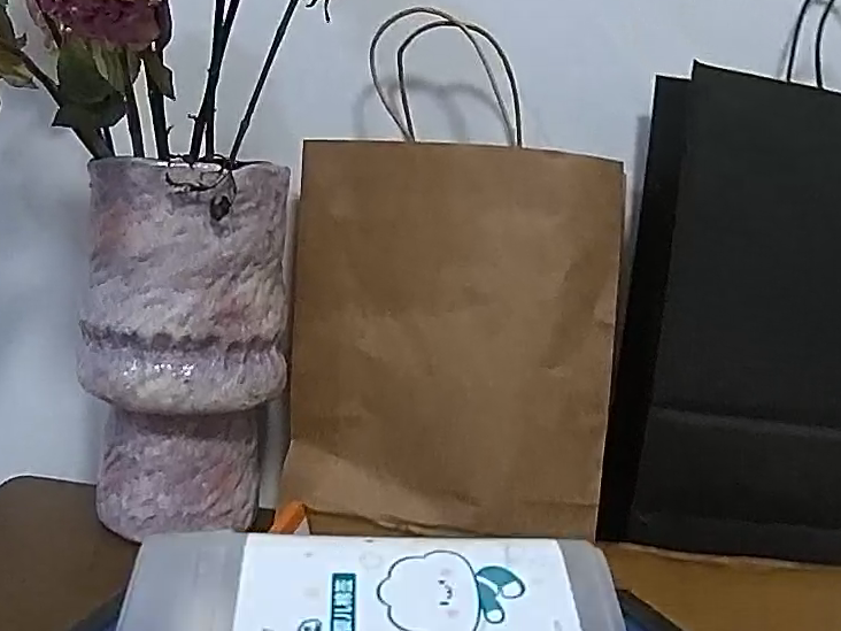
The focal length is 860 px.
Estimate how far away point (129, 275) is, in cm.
47.7
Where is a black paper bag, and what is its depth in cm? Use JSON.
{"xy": [832, 259], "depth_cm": 44.7}
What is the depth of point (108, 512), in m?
0.539
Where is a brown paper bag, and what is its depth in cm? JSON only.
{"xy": [455, 275], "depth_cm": 52.2}
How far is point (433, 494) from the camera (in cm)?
54.0
